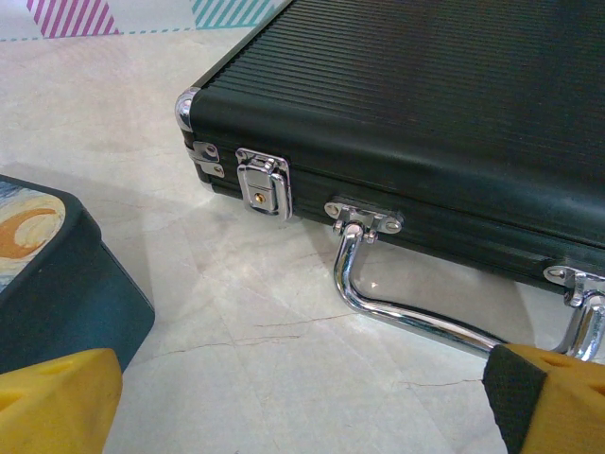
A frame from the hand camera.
the case near 397,124 or the tin near 57,285 in front:
the tin
the tin near 57,285 ↔ the case near 397,124 distance:
0.135 meters
range to the spot at pixel 567,119:
0.146 meters
spatial distance the spot at pixel 567,119 to the spot at pixel 151,219:
0.207 meters
the spot at pixel 29,276 observed depth:
0.106 meters
